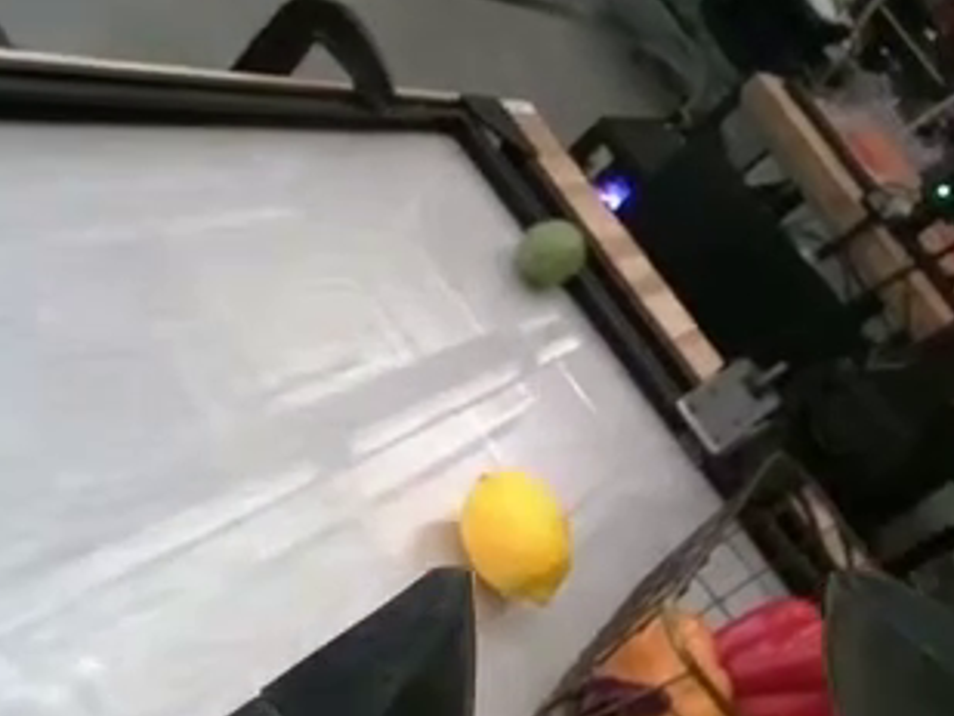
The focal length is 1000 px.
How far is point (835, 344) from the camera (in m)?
2.04
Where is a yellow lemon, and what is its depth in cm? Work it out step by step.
Position in the image: (517, 535)
Opposite edges: (515, 470), (515, 603)
Size in the image = 603 - 470 = 133 px
True size: about 6.7 cm
Depth = focal length * true size / size in the image = 1000 * 6.7 / 133 = 50.4 cm
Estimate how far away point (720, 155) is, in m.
2.06
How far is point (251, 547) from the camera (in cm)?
42.5
